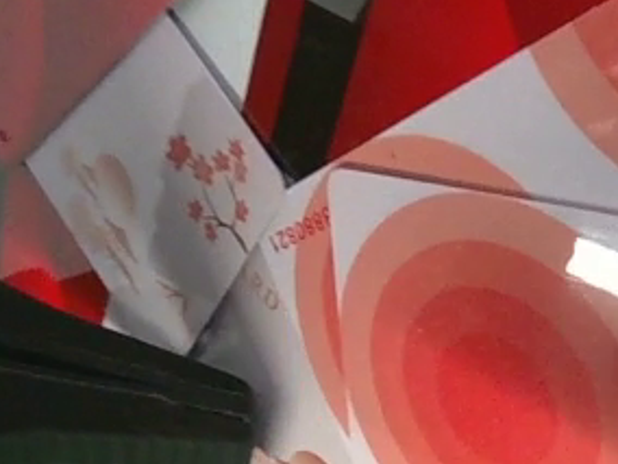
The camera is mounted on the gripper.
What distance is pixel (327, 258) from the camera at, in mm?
About 135 mm from the camera.

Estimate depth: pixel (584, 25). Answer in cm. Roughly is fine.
Looks like 10 cm.

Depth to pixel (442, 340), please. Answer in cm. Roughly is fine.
It's 12 cm away.

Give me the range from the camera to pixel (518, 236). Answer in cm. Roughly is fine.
Approximately 11 cm.

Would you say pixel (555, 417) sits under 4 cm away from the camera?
no

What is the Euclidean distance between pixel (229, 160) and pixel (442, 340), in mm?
About 46 mm apart.

